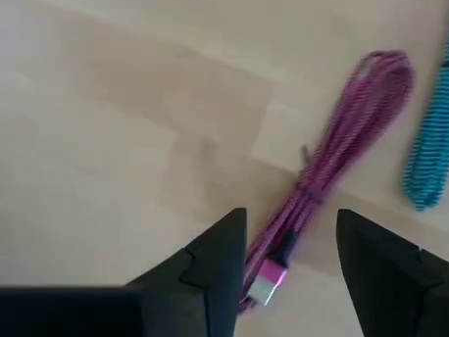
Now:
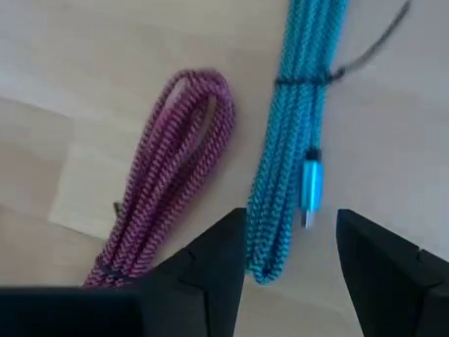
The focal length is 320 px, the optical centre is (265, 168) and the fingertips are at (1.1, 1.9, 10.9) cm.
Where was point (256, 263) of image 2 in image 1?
[420, 195]
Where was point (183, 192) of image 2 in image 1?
[364, 143]
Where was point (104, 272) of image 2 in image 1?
[301, 193]
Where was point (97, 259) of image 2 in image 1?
[295, 184]
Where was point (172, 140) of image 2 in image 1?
[362, 105]
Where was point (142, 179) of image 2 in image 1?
[334, 132]
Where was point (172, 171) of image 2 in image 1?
[359, 128]
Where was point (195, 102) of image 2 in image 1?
[385, 76]
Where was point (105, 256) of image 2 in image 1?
[302, 183]
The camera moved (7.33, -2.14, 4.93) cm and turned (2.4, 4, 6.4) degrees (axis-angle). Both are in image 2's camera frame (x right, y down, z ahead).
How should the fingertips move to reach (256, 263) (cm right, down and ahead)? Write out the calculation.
Match in image 1: (420, 195)
Lens distortion: small
Without the rotation = (420, 195) rotated by (-2.4, -4, -6.4) degrees = (396, 192)
Shift in x = 396 − 256 = 140 px
Pixels from centre = 396 − 265 = 131 px
Depth = (focal length × move right − pixels from centre × move ahead) / shift = (320 × 7.33 − 131 × 4.93) / 140 = (2345.6 − 645.83) / 140 = 1699.77 / 140 = 12.1 cm
Right of the camera = (x − centre x) × depth / focal length = (256 − 265) × 12.1 / 320 = -0.3 cm
Down from the camera = (y − centre y) × depth / focal length = (263 − 168) × 12.1 / 320 = 3.6 cm
From the fingertips = (right, down, depth) − fingertips = (-0.3, 3.6, 12.1) − (1.1, 1.9, 10.9) = (-1.4, 1.7, 1.2) cm
Between the fingers? no
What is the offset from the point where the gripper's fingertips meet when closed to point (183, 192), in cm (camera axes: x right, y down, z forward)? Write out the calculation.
Match in image 1: (364, 143)
Lens distortion: small
Without the rotation = (364, 143) rotated by (-2.4, -4, -6.4) degrees = (337, 147)
Shift in x = 337 − 183 = 154 px
Pixels from centre = 337 − 265 = 72 px
Depth = (focal length × move right − pixels from centre × move ahead) / shift = (320 × 7.33 − 72 × 4.93) / 154 = (2345.6 − 354.96) / 154 = 1990.64 / 154 = 12.9 cm
Right of the camera = (x − centre x) × depth / focal length = (183 − 265) × 12.9 / 320 = -3.3 cm
Down from the camera = (y − centre y) × depth / focal length = (192 − 168) × 12.9 / 320 = 1.0 cm
From the fingertips = (right, down, depth) − fingertips = (-3.3, 1.0, 12.9) − (1.1, 1.9, 10.9) = (-4.4, -0.9, 2.0) cm
Between the fingers? no
